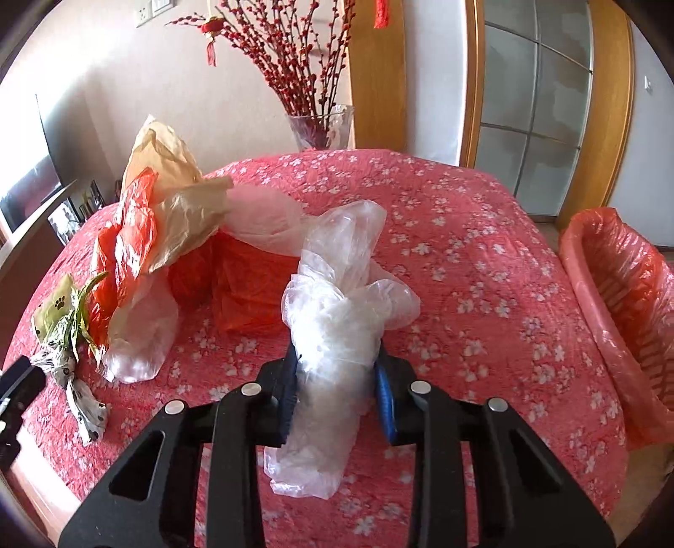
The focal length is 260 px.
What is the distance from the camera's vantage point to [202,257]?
0.148 metres

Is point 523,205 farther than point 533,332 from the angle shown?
Yes

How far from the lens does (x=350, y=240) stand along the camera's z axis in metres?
0.141

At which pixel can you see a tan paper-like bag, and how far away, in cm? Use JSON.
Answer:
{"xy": [176, 197], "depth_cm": 14.0}

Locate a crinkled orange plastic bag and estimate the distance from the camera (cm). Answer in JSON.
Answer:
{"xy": [122, 253], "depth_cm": 12.4}

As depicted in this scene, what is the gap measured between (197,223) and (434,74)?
0.802 metres

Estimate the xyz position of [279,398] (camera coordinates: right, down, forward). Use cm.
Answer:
(-1.8, 4.0, 7.5)

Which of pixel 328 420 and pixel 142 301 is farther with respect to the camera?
pixel 142 301

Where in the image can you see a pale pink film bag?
[266,214]

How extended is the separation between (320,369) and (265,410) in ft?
0.088

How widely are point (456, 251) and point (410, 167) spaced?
0.134 meters

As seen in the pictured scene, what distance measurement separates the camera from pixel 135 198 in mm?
141

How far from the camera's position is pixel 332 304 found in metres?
0.109

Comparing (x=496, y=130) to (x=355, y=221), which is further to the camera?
(x=496, y=130)

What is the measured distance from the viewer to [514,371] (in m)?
0.112

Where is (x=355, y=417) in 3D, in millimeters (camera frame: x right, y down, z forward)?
(7, 56, 91)

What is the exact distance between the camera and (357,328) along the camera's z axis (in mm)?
99

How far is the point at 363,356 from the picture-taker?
93 mm

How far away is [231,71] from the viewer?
21.98 inches

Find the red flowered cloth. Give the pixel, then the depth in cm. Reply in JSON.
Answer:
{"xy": [484, 236], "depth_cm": 18.4}

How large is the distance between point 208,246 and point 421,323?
138 mm

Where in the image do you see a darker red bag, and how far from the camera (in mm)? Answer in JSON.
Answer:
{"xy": [249, 287], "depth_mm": 145}
